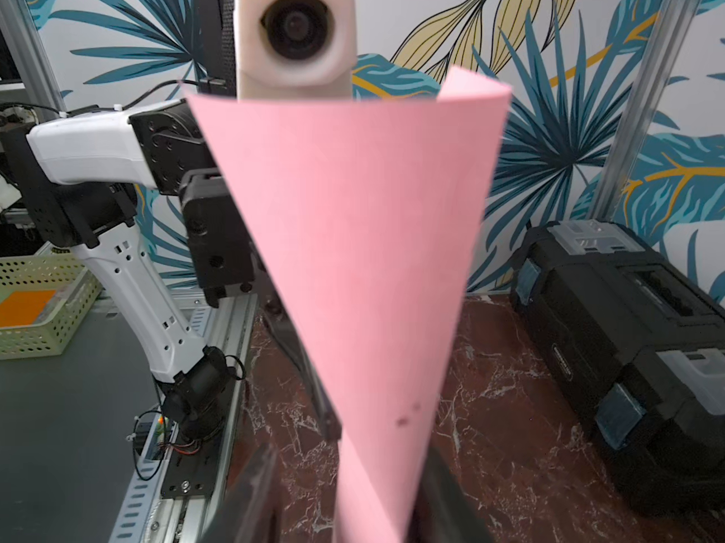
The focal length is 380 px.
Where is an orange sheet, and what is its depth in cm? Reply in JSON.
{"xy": [21, 307], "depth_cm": 80.9}
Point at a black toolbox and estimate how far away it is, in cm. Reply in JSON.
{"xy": [710, 428], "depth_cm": 39.8}
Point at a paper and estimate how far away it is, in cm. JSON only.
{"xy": [359, 182], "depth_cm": 4.5}
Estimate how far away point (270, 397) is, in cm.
63.9
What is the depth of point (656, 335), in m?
0.488
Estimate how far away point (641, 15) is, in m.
0.601
